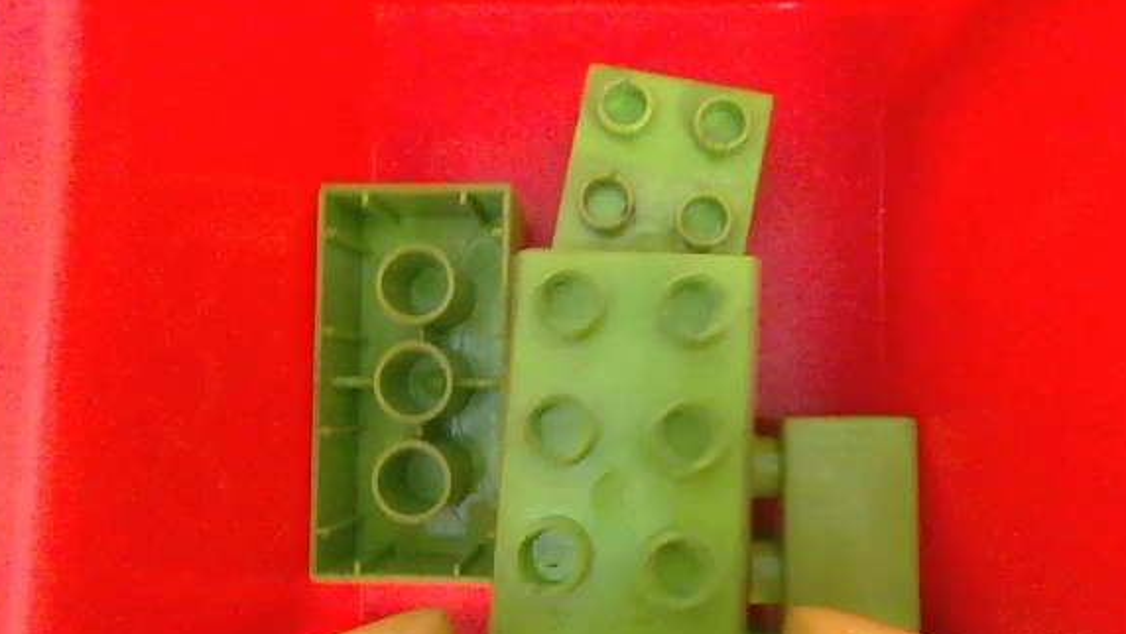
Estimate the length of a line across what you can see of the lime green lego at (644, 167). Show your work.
True span ≈ 2.7 cm
Opposite edges: (572, 154), (754, 188)
Apparent span = √((754 − 572)² + (188 − 154)²) = 185 px
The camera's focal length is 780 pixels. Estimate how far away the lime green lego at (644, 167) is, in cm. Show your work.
Depth = focal length × true span / apparent span = 780 × 2.7 / 185 = 11.4 cm
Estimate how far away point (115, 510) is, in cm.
7.9
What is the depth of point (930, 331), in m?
0.115
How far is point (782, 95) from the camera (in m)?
0.133
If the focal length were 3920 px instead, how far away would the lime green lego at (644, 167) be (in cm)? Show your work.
Depth = focal length × true span / apparent span = 3920 × 2.7 / 185 = 57.2 cm
